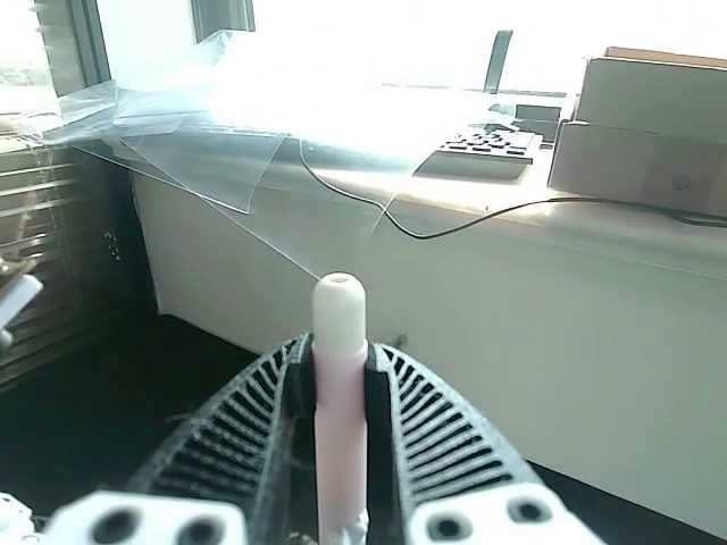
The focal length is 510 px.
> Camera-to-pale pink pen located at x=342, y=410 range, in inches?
It's roughly 5.4 inches from the lens.
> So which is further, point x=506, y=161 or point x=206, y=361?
Probably point x=206, y=361.
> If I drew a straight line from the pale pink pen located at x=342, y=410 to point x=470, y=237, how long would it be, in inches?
About 12.9 inches.
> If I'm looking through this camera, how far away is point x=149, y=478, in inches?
It's 3.3 inches away.
